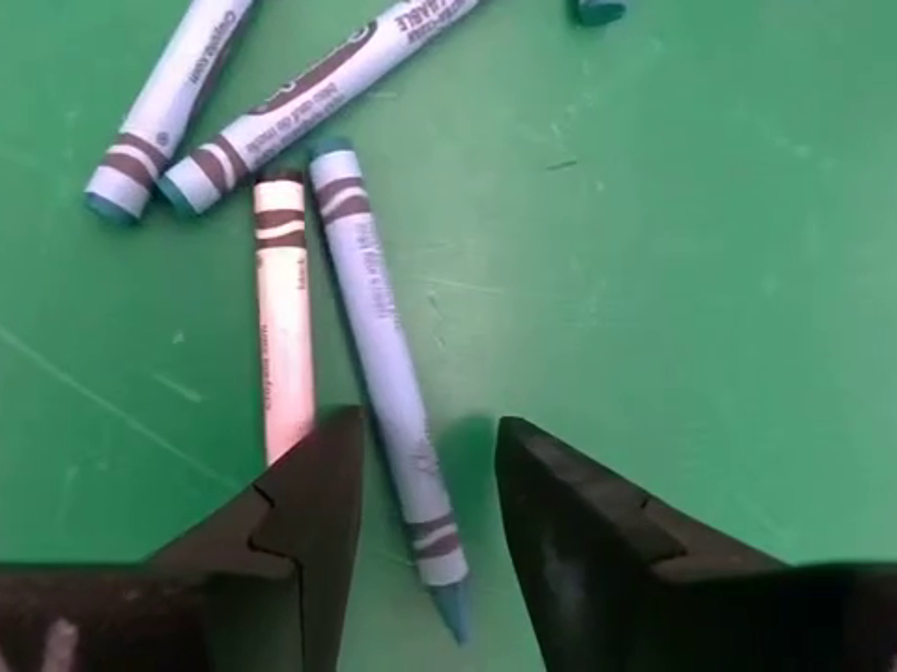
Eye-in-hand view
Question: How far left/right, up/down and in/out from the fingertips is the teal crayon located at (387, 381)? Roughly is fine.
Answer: Left: 1 cm, up: 1 cm, forward: 0 cm.

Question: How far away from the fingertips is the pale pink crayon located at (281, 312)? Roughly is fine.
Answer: About 3 cm.

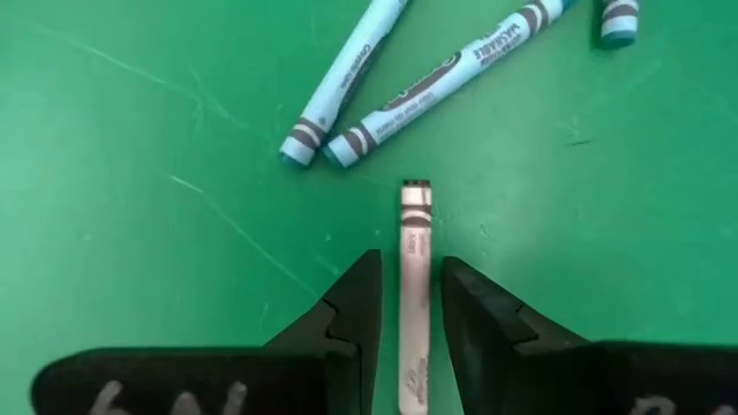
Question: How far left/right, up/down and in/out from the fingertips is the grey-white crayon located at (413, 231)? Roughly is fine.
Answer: Right: 0 cm, up: 1 cm, forward: 0 cm.

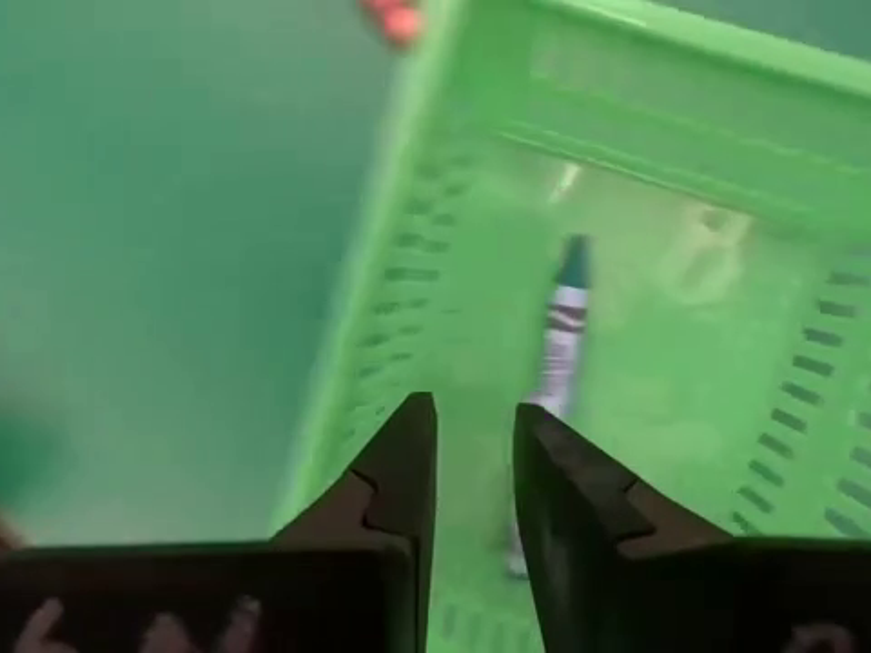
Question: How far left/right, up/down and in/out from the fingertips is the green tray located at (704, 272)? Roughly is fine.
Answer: Right: 6 cm, up: 2 cm, forward: 5 cm.

